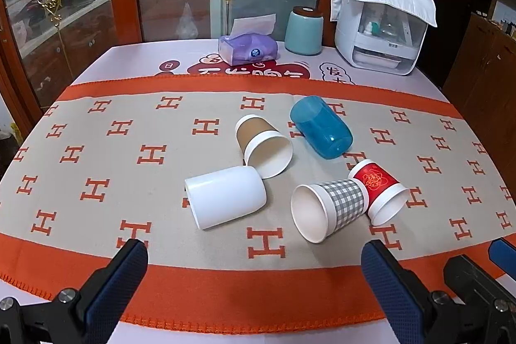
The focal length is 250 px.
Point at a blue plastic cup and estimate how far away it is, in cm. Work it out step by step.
Position in the image: (321, 126)
Opposite edges: (299, 100), (343, 153)
Size in pixels = sqrt((343 - 299)^2 + (153 - 100)^2) = 69 px
Real size: about 11.7 cm
Depth = focal length * real size / size in pixels = 250 * 11.7 / 69 = 42.4 cm
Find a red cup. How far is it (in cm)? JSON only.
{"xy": [379, 190], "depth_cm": 30.2}
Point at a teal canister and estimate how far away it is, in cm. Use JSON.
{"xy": [304, 31], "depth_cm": 62.9}
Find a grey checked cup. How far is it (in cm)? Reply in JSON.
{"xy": [329, 210], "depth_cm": 27.1}
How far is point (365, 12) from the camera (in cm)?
53.6
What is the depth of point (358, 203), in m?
0.297
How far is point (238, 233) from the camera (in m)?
0.318
